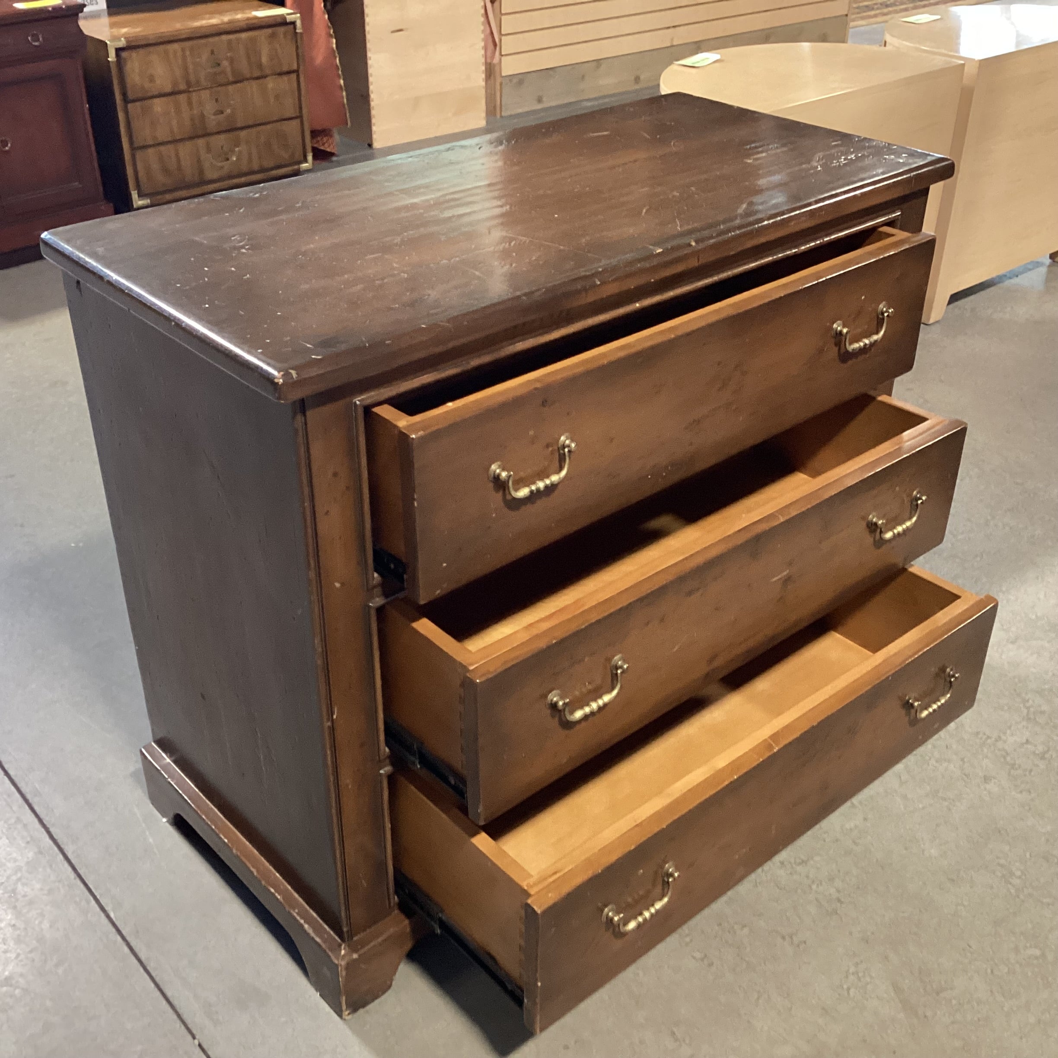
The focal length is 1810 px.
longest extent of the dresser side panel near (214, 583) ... 2.4 ft
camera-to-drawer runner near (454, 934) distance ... 6.5 ft
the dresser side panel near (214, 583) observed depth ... 6.4 ft
